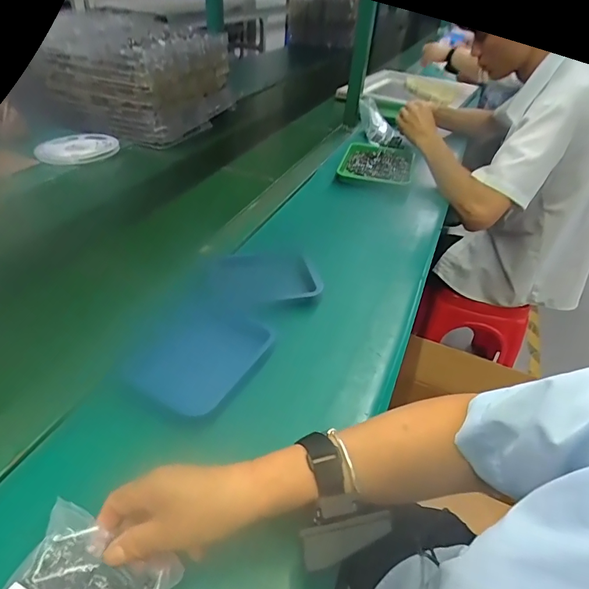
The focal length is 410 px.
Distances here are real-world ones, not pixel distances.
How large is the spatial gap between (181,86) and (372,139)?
515 mm

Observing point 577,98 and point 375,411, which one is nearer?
point 375,411

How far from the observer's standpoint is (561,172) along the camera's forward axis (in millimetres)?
862

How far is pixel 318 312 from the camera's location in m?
0.588

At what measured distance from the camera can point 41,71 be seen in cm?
98.0

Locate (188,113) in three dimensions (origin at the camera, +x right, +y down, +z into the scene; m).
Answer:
(-0.284, -0.485, 1.099)

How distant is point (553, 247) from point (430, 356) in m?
0.413

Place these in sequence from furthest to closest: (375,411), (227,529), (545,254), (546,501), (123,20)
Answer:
(123,20) > (545,254) > (375,411) > (227,529) > (546,501)

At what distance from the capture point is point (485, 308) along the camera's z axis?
3.774 ft

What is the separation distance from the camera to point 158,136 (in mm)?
991

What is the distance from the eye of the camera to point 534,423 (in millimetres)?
274

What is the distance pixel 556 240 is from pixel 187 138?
0.951 m

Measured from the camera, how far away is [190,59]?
41.11 inches

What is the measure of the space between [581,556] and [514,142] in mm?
800

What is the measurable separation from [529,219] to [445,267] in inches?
9.27

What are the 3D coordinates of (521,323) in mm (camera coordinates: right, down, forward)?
(653, 83, 1180)

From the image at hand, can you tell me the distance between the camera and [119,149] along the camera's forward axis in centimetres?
95.7

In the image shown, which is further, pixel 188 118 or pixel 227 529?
pixel 188 118

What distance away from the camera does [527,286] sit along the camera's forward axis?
106.1 centimetres

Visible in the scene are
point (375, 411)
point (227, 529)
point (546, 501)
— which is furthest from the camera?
point (375, 411)

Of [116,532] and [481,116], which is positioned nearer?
[116,532]

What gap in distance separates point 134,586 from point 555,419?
1.041ft

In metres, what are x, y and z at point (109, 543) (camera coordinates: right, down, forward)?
(-0.140, 0.188, 0.310)
